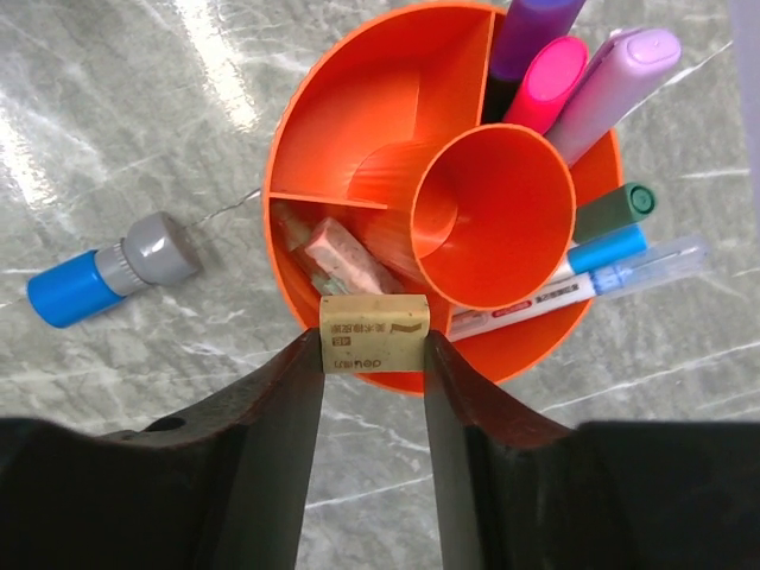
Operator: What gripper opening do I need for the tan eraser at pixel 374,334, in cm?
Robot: 3.2 cm
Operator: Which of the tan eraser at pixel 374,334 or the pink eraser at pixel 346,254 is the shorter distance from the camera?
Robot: the tan eraser
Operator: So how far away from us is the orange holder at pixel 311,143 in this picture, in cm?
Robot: 21.5 cm
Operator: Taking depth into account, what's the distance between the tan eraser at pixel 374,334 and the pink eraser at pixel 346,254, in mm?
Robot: 71 mm
